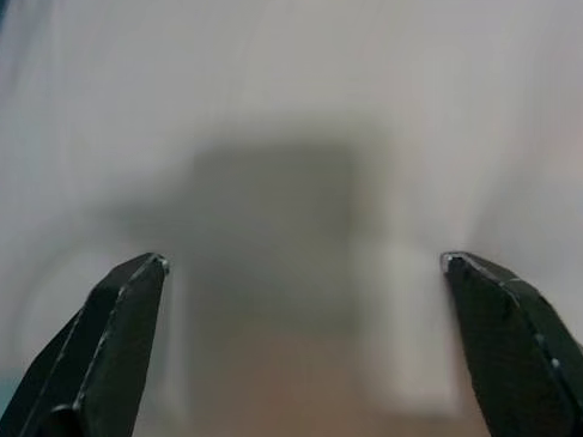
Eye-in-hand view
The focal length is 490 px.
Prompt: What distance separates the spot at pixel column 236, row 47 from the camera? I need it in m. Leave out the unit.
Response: 0.118

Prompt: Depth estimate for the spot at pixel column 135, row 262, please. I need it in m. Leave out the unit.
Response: 0.104

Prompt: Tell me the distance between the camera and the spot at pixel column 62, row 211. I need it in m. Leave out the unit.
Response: 0.129

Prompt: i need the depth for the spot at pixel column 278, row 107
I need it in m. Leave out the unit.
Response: 0.117

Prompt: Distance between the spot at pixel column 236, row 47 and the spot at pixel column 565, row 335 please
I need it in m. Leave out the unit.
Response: 0.092

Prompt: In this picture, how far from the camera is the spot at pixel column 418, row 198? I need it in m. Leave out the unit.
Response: 0.114

